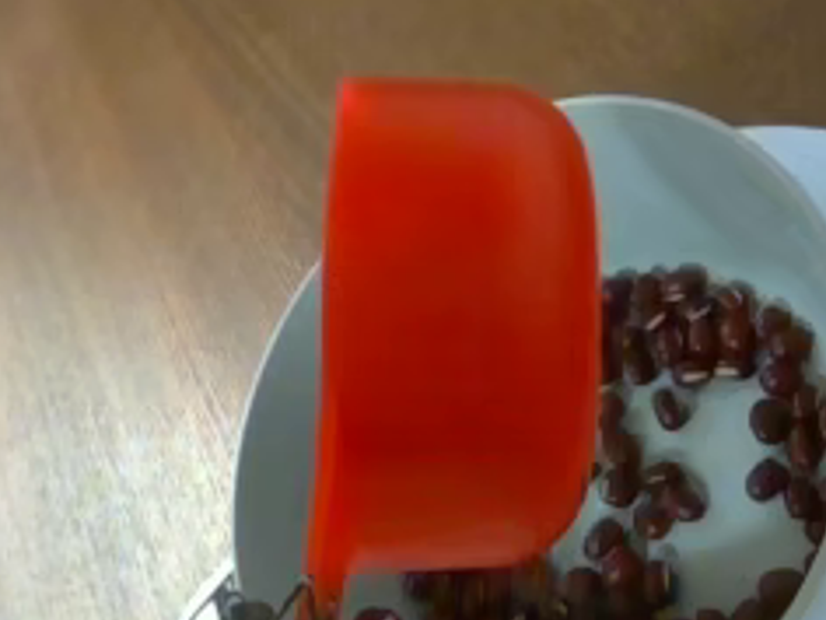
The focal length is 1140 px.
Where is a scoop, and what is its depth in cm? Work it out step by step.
Pixel: (463, 232)
Endpoints: (322, 339), (595, 353)
Apparent span = √((595 − 322)² + (353 − 339)²) = 273 px
Real span ≈ 2.5 cm
Depth = focal length × real span ÷ apparent span = 1140 × 2.5 ÷ 273 = 10.4 cm
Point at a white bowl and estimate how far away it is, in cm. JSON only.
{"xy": [705, 201], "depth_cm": 20.4}
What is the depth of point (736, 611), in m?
0.189
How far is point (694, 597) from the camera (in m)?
0.196
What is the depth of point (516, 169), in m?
0.107
